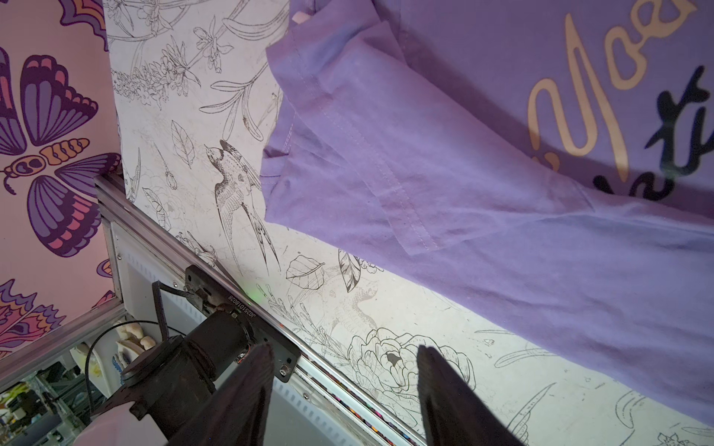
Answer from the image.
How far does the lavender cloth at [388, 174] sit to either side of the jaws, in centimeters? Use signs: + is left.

-3.2

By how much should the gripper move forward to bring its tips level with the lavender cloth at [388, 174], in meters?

0.123

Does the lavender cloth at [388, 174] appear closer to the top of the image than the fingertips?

yes

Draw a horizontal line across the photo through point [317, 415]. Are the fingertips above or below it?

above

